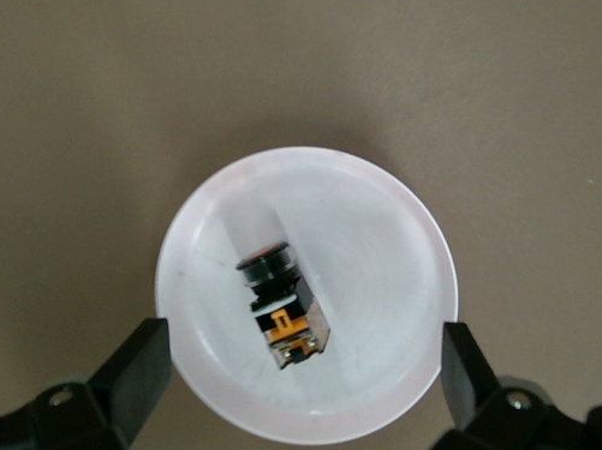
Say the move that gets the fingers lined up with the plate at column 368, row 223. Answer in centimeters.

right by 2.9 cm / up by 0.9 cm

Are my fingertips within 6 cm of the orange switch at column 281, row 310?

no

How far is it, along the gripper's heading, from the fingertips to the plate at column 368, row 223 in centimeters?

12.4 cm

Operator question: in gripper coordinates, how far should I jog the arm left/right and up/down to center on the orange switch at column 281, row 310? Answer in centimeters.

left by 2.1 cm / down by 3.3 cm

